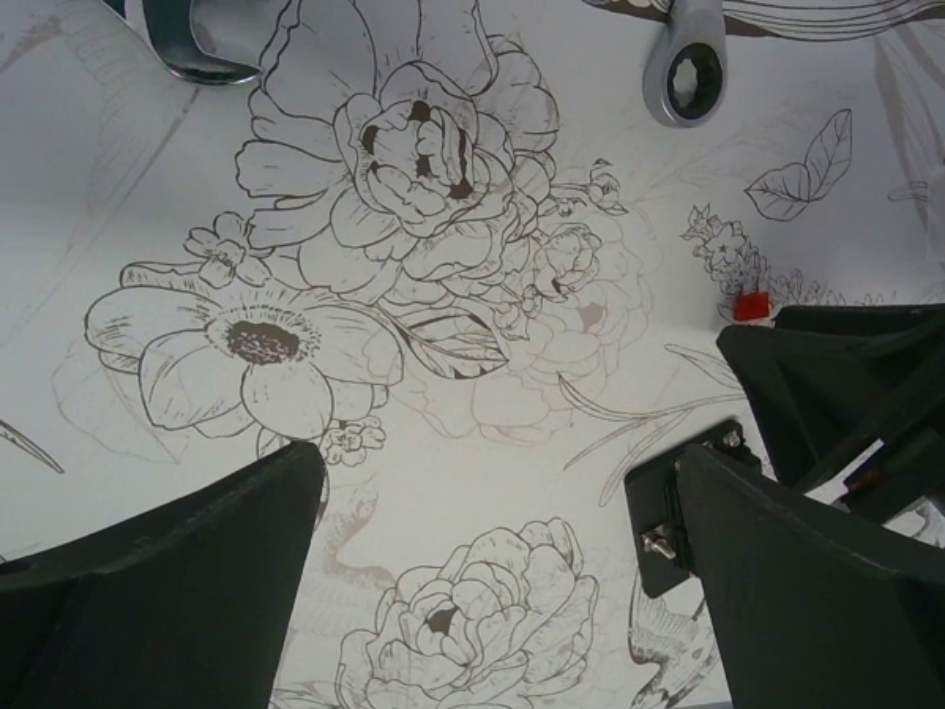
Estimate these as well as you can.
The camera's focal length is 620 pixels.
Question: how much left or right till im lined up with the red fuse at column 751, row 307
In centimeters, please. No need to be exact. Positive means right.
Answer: 12

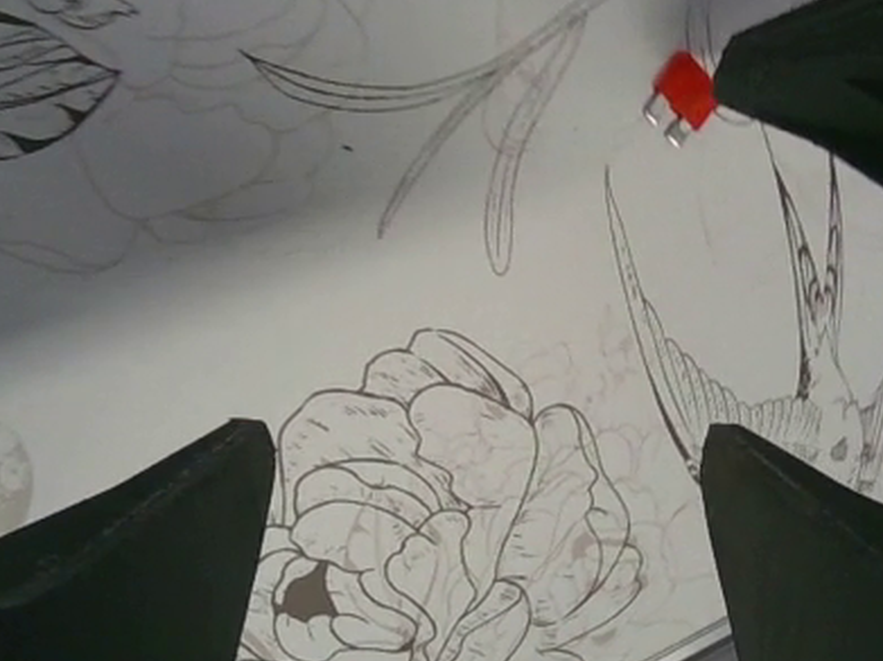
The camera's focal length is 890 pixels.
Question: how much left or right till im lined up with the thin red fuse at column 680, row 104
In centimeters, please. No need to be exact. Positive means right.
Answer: 6

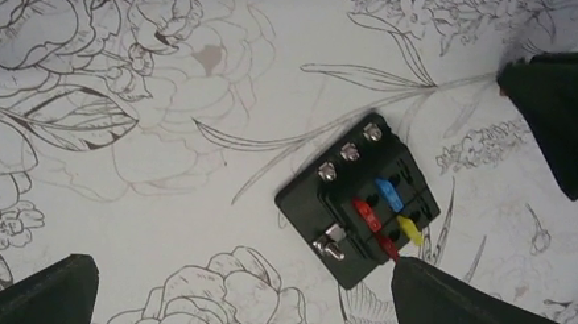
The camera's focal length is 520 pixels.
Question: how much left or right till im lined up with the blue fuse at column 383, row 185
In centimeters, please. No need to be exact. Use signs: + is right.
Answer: 7

